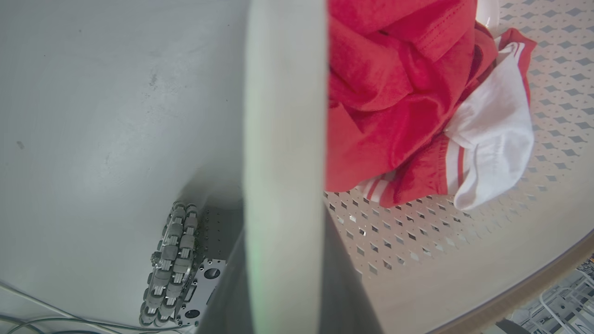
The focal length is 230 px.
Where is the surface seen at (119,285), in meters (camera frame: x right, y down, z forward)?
(-0.354, 0.251, 0.442)

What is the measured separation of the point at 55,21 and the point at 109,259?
16.61 inches

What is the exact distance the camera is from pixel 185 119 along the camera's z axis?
15.89 inches

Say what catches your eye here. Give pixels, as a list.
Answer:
- white side handle [283, 116]

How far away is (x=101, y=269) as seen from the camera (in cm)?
44.2

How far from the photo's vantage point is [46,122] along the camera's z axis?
1.095 feet

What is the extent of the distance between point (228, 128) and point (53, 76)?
26.4 centimetres

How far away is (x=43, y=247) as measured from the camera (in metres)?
0.398

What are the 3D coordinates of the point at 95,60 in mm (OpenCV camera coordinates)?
(-295, -148, 324)

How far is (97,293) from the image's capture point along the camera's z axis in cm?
43.5

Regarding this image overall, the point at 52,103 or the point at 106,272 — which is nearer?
the point at 52,103

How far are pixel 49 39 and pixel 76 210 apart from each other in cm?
28.3

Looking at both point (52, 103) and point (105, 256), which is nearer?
point (52, 103)

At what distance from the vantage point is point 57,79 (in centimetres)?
31.8

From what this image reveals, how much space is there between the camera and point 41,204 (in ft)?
1.223

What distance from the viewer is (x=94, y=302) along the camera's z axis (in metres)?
0.428

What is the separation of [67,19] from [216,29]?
0.666ft

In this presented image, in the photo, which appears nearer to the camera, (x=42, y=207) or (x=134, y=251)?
(x=42, y=207)
